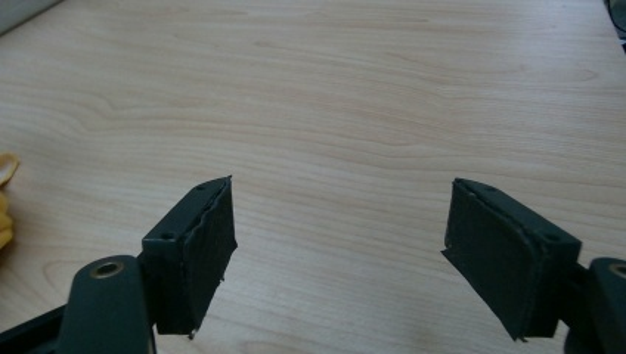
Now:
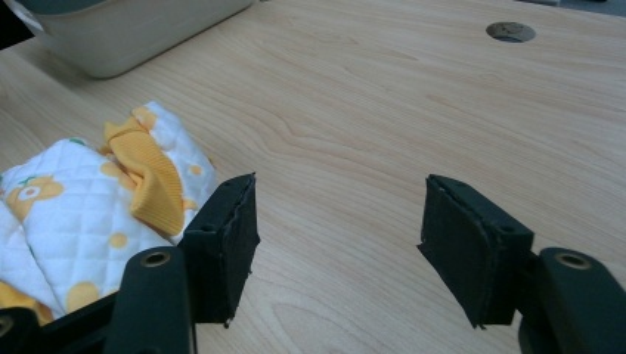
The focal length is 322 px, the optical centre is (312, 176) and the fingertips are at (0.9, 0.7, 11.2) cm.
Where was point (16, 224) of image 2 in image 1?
out of view
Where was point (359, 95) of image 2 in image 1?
[187, 57]
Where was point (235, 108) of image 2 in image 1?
[49, 98]
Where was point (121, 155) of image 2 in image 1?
out of view
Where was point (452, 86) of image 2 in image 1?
[280, 29]
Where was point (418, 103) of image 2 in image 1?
[246, 52]
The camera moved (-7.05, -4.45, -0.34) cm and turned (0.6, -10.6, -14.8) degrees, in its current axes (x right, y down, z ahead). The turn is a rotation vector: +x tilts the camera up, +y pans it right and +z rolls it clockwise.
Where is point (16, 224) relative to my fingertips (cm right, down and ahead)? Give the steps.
Match in image 1: out of view, so can't triangulate
Depth ~ 14.1 cm
Right of the camera = (x - centre x) * depth / focal length = (16 - 312) * 14.1 / 322 = -13.0 cm
Down from the camera = (y - centre y) * depth / focal length = (224 - 176) * 14.1 / 322 = 2.1 cm
Offset = (right, down, depth) - fingertips = (-13.0, 2.1, 14.1) - (0.9, 0.7, 11.2) = (-13.9, 1.4, 2.9) cm
Would closing now pinch that exact spot? no
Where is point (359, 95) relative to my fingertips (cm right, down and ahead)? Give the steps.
Match in image 1: (187, 57)
Lens distortion: small
With the camera's turn undone = (187, 57) rotated by (-0.6, 10.6, 14.8) degrees = (283, 47)
Parallax in x = 283 - 359 = -76 px
Pixels from centre = 283 - 312 = -29 px
Depth = (focal length * move right - pixels from centre * move ahead) / parallax = (322 * (-7.05) - (-29) * (-0.34)) / (-76) = (-2270.1 - 9.86) / (-76) = -2279.96 / (-76) = 30.0 cm
Right of the camera = (x - centre x) * depth / focal length = (359 - 312) * 30.0 / 322 = 4.4 cm
Down from the camera = (y - centre y) * depth / focal length = (95 - 176) * 30.0 / 322 = -7.5 cm
Offset = (right, down, depth) - fingertips = (4.4, -7.5, 30.0) - (0.9, 0.7, 11.2) = (3.5, -8.2, 18.8) cm
Would closing now pinch that exact spot? no
